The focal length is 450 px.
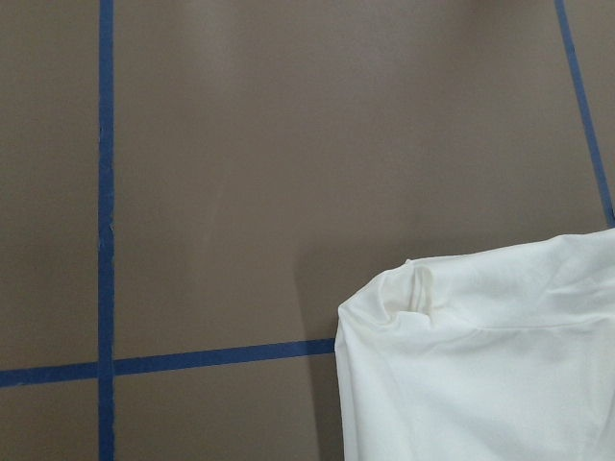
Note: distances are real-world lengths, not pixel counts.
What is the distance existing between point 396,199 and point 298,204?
76mm

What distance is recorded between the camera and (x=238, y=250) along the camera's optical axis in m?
0.312

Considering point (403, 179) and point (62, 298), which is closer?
point (62, 298)

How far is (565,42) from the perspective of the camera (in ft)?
1.330

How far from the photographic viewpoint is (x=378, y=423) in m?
0.289

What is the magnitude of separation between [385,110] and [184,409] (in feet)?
0.860

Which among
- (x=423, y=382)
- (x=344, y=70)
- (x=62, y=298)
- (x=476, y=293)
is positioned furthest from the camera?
(x=344, y=70)

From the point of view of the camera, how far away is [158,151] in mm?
316

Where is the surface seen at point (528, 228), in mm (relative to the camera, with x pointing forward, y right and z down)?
(358, 176, -4)

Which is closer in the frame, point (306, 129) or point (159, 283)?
point (159, 283)

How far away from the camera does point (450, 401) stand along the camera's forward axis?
12.10 inches

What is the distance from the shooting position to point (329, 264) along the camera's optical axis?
0.322 metres

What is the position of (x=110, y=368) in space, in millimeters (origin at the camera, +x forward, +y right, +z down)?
(282, -124, 85)

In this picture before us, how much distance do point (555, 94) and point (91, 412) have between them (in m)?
0.436

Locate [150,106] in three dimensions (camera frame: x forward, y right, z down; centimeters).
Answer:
(32.2, -11.3, -9.2)

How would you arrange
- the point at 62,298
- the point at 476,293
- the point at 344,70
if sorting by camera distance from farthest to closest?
the point at 344,70, the point at 476,293, the point at 62,298

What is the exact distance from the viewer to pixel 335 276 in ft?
1.053

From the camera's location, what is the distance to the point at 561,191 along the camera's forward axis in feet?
1.215

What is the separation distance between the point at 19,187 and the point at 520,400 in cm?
37.5

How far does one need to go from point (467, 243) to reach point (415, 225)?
44mm

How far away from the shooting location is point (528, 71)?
39.0cm

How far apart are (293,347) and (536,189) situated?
23.6 cm
